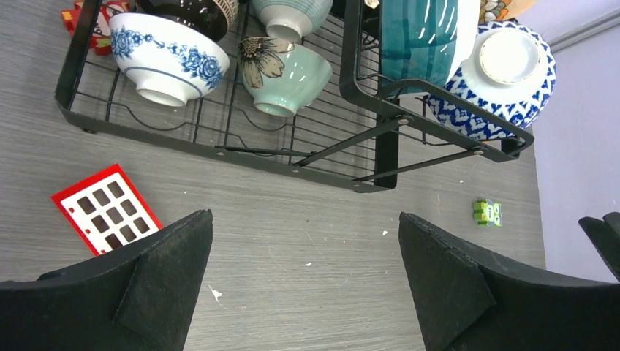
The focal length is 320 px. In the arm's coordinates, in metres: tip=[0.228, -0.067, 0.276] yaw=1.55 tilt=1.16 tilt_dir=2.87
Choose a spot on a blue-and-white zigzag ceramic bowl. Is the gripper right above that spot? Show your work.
Blue-and-white zigzag ceramic bowl: at (502, 80)
Where the gripper would land: (196, 234)
Gap right in the image ≈ 0.184 m
Gap up in the image ≈ 0.120 m
Image right, in the arm's axes = (cos(yaw), sin(yaw)) = (cos(1.55), sin(1.55)) = (0.021, 1.000)
Image up, in the arm's axes = (-sin(yaw), cos(yaw)) = (-1.000, 0.021)
Move = gap right × image right + gap up × image up = 0.184 × (0.021, 1.000) + 0.120 × (-1.000, 0.021) = (-0.116, 0.187) m
New position = tip + move = (0.228, -0.067) + (-0.116, 0.187) = (0.112, 0.120) m
Length of the move = √((-0.116)² + 0.187²) = 0.220 m
Lined up (within 0.02 m)? 0.220 ≥ 0.02, so no
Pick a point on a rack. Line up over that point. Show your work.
Rack: at (218, 120)
Where the gripper would land: (196, 234)
Gap right in the image ≈ 0.016 m
Gap up in the image ≈ 0.145 m
Image right, in the arm's axes = (cos(yaw), sin(yaw)) = (cos(1.55), sin(1.55)) = (0.021, 1.000)
Image up, in the arm's axes = (-sin(yaw), cos(yaw)) = (-1.000, 0.021)
Move = gap right × image right + gap up × image up = 0.016 × (0.021, 1.000) + 0.145 × (-1.000, 0.021) = (-0.145, 0.019) m
New position = tip + move = (0.228, -0.067) + (-0.145, 0.019) = (0.083, -0.048) m
Length of the move = √((-0.145)² + 0.019²) = 0.146 m
Already lined up (within 0.02 m)? 0.146 ≥ 0.02, so no
